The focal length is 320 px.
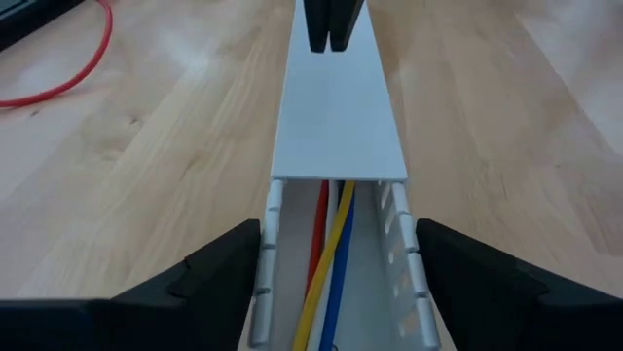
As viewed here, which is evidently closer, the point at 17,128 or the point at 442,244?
the point at 442,244

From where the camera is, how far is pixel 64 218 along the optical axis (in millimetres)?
161

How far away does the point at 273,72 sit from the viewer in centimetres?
25.6

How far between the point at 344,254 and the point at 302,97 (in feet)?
0.249

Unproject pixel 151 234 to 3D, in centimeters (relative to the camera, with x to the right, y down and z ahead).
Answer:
(-8.1, 2.8, 15.6)

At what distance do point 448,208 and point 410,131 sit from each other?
0.064 m

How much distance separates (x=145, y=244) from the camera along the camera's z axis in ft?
0.501

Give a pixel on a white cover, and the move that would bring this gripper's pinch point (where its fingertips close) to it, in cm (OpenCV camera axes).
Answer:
(336,108), offset (0.0, -5.0, 3.3)

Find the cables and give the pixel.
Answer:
[323, 266]

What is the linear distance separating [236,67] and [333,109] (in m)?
0.152

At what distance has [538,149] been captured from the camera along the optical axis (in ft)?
0.660

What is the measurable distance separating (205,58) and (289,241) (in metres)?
0.193

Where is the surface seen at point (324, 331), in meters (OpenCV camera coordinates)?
(0.004, 0.062, 0.126)

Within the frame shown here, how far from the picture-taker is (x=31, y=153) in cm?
19.2

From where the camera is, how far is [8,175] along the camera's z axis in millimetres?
179

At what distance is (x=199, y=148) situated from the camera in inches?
7.75

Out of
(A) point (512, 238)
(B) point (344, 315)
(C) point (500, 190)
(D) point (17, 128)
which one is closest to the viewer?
(B) point (344, 315)

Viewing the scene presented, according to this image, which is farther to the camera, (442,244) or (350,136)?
(350,136)

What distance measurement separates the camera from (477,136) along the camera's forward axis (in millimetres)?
209
